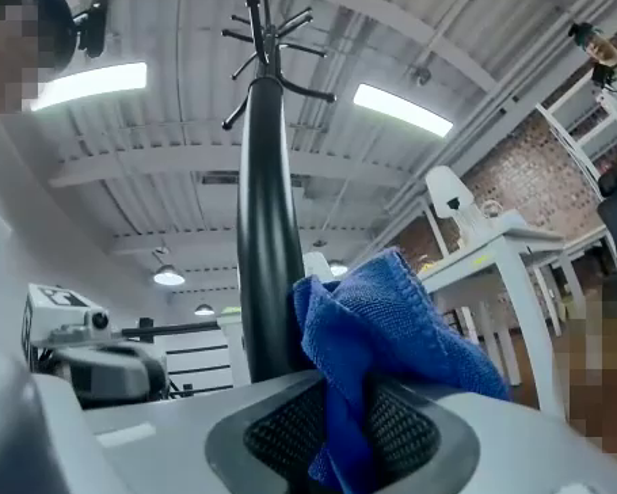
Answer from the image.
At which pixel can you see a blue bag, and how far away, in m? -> I can't spot any blue bag.
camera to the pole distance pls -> 0.15 m
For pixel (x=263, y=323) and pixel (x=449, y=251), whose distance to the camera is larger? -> pixel (x=449, y=251)
